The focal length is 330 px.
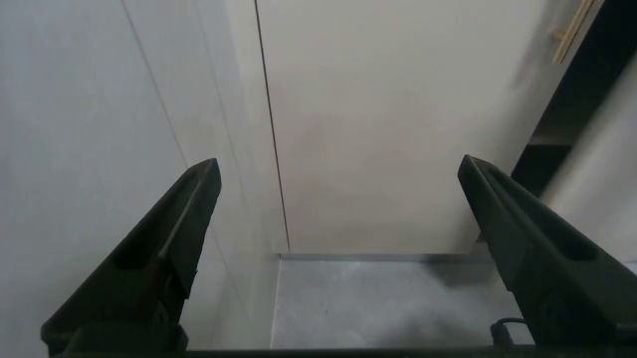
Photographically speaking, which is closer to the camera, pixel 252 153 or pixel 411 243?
pixel 252 153

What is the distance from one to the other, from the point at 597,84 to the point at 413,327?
0.565m

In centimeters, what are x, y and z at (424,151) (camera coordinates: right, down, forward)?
(17.1, -4.9, 52.2)

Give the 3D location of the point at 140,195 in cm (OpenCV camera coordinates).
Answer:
(-10.7, 0.8, 19.4)

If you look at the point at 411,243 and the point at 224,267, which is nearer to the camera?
the point at 224,267

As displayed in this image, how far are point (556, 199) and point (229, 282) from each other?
60.0 centimetres

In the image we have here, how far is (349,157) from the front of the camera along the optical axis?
20.93 inches

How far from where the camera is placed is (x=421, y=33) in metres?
0.389

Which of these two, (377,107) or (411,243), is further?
(411,243)

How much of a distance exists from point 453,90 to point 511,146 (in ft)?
0.510

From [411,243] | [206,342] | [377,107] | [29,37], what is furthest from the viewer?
[411,243]

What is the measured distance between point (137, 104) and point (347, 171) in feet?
1.310

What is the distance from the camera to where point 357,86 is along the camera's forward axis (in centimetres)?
44.1

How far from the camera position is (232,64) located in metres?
0.389

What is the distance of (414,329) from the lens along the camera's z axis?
0.716 meters

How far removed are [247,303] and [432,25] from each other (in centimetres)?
45.2

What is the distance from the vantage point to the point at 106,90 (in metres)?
0.160

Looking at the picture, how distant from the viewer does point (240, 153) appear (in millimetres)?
425

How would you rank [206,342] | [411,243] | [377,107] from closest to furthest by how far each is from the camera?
[206,342] → [377,107] → [411,243]

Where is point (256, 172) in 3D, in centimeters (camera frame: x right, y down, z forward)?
(-10.2, -1.6, 53.6)

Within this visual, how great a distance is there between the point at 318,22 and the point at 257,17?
71 millimetres

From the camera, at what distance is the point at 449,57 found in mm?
412

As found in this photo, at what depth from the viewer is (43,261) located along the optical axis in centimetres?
12.9
